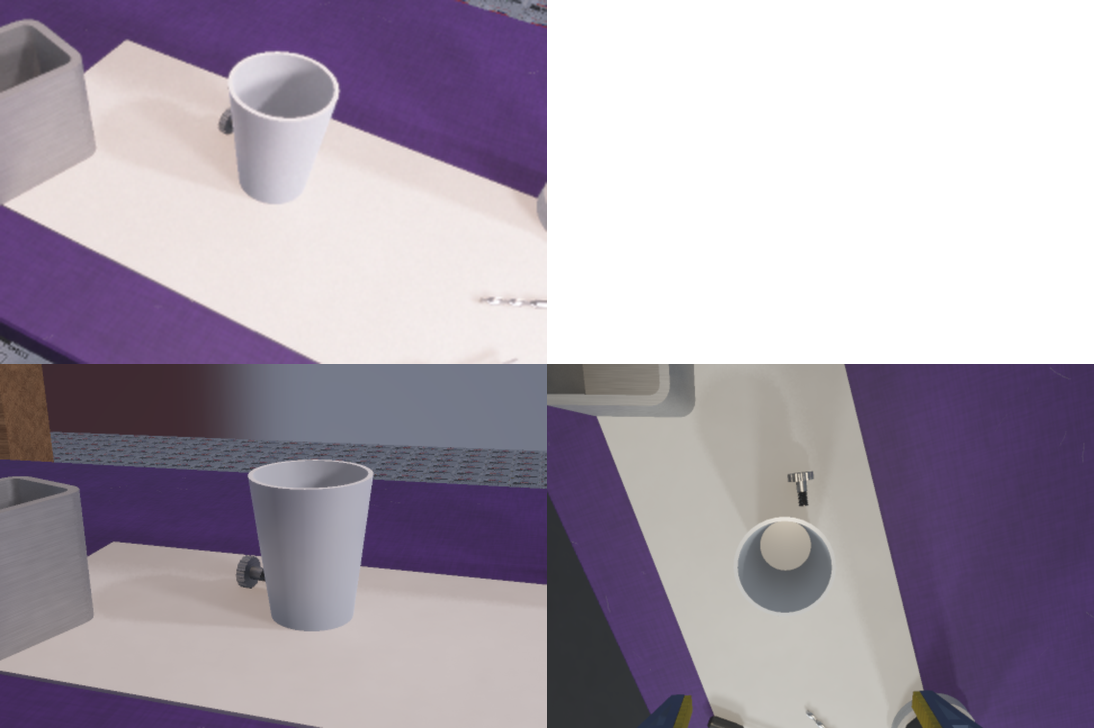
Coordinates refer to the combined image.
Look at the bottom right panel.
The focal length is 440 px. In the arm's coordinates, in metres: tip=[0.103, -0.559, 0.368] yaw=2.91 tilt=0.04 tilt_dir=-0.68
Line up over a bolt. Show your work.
Bolt: pixel (801, 485)
Spot straight below the gripper: (793, 543)
Offset right in the image ≈ 0.006 m
Offset up in the image ≈ 0.056 m
Image right, in the arm's axes = (cos(yaw), sin(yaw)) = (cos(2.91), sin(2.91)) = (-0.973, 0.230)
Image up, in the arm's axes = (-sin(yaw), cos(yaw)) = (-0.230, -0.973)
Move = offset right * image right + offset up * image up = 0.006 * (-0.973, 0.230) + 0.056 * (-0.230, -0.973) = (-0.019, -0.053) m
Goal = tip + move = (0.103, -0.559) + (-0.019, -0.053) = (0.084, -0.612) m
Distance to move = sqrt((-0.019)^2 + (-0.053)^2) = 0.056 m
Lined up before moving (within 0.02 m)? 0.056 >= 0.02, so no
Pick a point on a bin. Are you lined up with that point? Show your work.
Bin: pixel (612, 382)
Spot straight below the gripper: (793, 543)
Offset right in the image ≈ -0.162 m
Offset up in the image ≈ 0.145 m
Image right, in the arm's axes = (cos(yaw), sin(yaw)) = (cos(2.91), sin(2.91)) = (-0.973, 0.230)
Image up, in the arm's axes = (-sin(yaw), cos(yaw)) = (-0.230, -0.973)
Move = offset right * image right + offset up * image up = -0.162 * (-0.973, 0.230) + 0.145 * (-0.230, -0.973) = (0.124, -0.178) m
Goal = tip + move = (0.103, -0.559) + (0.124, -0.178) = (0.227, -0.737) m
Distance to move = sqrt(0.124^2 + (-0.178)^2) = 0.217 m
Lined up (within 0.02 m)? 0.217 >= 0.02, so no
